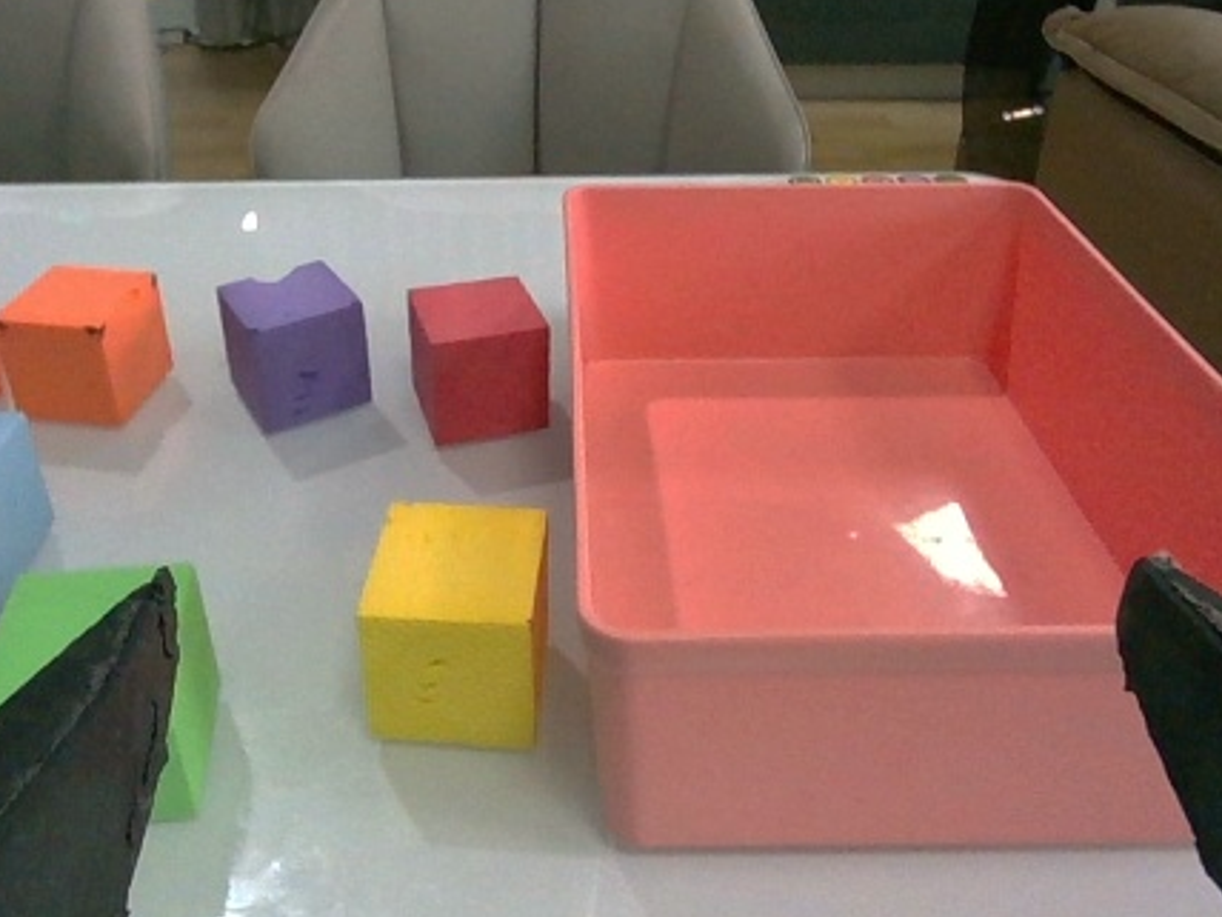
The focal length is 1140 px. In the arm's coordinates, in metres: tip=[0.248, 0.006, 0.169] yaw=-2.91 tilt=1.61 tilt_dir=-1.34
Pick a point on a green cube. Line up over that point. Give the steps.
Green cube: at (55, 607)
Spot straight below the gripper: below the image
Error right in the image ≈ -0.167 m
Error up in the image ≈ 0.217 m
Image right, in the arm's axes = (cos(yaw), sin(yaw)) = (cos(-2.91), sin(-2.91)) = (-0.973, -0.230)
Image up, in the arm's axes = (-sin(yaw), cos(yaw)) = (0.230, -0.973)
Move = error right × image right + error up × image up = -0.167 × (-0.973, -0.230) + 0.217 × (0.230, -0.973) = (0.212, -0.173) m
Goal = tip + move = (0.248, 0.006) + (0.212, -0.173) = (0.460, -0.167) m
Length of the move = √(0.212² + (-0.173)²) = 0.274 m
Lined up already (within 0.02 m)? 0.274 ≥ 0.02, so no
